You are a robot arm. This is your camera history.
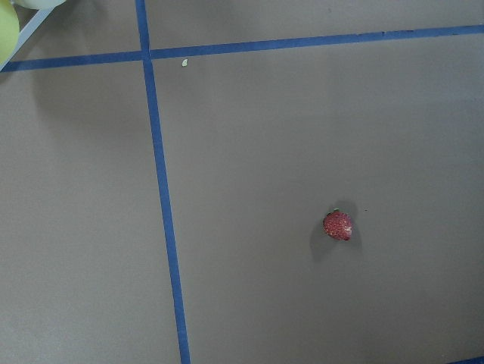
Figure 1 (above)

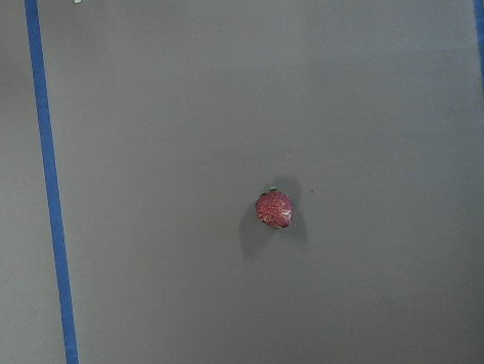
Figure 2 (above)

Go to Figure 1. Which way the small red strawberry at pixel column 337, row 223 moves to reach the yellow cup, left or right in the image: left.
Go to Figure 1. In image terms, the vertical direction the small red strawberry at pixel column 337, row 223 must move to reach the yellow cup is up.
